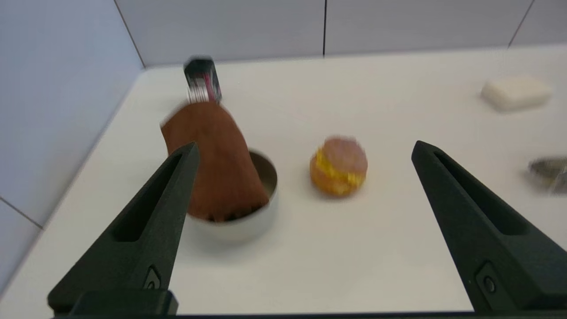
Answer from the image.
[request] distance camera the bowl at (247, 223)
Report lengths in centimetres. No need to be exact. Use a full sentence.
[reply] The z-distance from the camera to the bowl at (247, 223) is 30 cm.
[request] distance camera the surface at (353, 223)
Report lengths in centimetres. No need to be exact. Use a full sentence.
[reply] The z-distance from the camera to the surface at (353, 223) is 34 cm.
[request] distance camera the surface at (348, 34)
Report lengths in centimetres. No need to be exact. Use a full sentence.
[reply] The z-distance from the camera to the surface at (348, 34) is 60 cm.
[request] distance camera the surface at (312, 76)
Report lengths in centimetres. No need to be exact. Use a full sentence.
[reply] The z-distance from the camera to the surface at (312, 76) is 57 cm.
